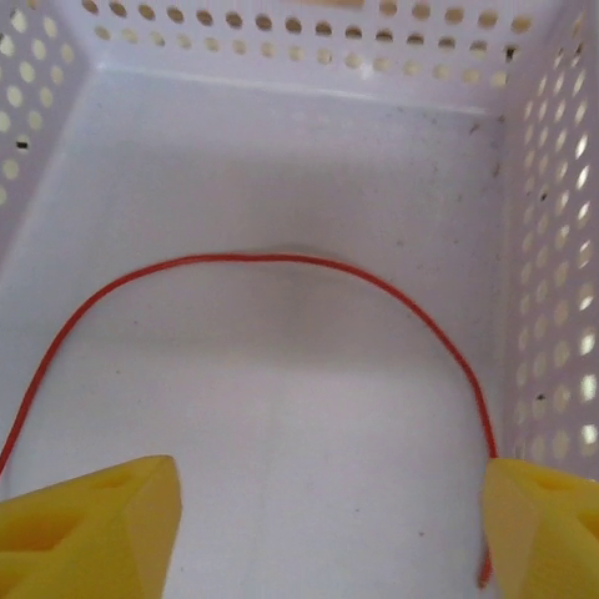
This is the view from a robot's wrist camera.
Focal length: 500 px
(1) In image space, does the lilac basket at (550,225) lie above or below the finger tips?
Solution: In the frame, the lilac basket at (550,225) is above the finger tips.
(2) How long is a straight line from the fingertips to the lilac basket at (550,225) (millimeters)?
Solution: I estimate 143mm.
